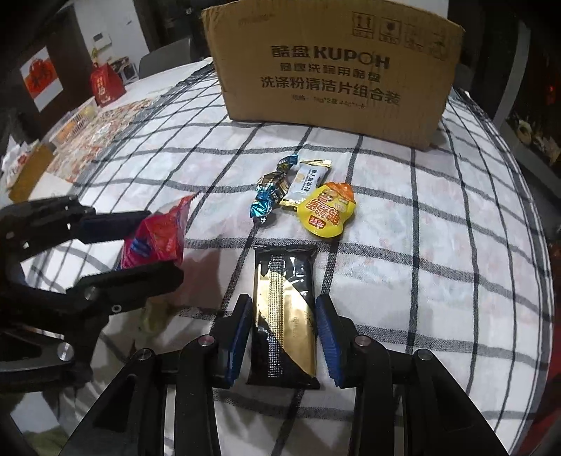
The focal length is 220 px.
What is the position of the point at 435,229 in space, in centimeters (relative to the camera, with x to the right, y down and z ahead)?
(12.0, -0.9, 14.1)

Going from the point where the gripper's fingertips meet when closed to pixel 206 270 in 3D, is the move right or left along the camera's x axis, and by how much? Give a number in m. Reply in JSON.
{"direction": "left", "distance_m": 0.055}

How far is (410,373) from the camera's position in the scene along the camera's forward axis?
6.0cm

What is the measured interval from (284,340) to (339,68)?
0.689 feet

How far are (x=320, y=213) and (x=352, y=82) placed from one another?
129 millimetres

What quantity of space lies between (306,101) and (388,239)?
0.153m

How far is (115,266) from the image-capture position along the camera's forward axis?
152 mm

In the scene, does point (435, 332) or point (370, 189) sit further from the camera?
point (370, 189)

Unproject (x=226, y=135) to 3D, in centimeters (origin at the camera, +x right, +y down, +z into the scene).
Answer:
(-6.5, -12.0, 21.8)

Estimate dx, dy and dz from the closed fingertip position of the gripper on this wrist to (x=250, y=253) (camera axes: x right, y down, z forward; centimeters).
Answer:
(-2.4, -2.8, 1.7)

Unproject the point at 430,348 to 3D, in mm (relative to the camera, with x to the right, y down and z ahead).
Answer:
(94, 69, 102)

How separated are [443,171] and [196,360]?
250 millimetres

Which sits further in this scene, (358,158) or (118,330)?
(358,158)

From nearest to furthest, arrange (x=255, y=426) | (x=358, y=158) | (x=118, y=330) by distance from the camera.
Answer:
(x=255, y=426)
(x=118, y=330)
(x=358, y=158)

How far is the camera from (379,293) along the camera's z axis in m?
0.125

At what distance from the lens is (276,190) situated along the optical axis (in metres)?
0.153

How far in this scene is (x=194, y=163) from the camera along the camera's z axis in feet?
0.660

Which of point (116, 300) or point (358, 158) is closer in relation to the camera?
point (116, 300)

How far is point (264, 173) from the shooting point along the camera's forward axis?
181mm

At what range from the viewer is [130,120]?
0.320 metres

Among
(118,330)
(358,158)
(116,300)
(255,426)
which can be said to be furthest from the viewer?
(358,158)

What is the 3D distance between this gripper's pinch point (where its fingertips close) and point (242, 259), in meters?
0.041

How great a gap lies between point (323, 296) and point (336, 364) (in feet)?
0.155

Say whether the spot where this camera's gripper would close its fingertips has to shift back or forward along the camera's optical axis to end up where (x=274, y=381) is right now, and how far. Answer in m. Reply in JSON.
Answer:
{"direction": "back", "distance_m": 0.031}

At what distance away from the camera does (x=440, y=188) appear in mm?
160

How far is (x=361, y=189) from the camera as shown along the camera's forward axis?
164 mm

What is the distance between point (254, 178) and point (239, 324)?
129 mm
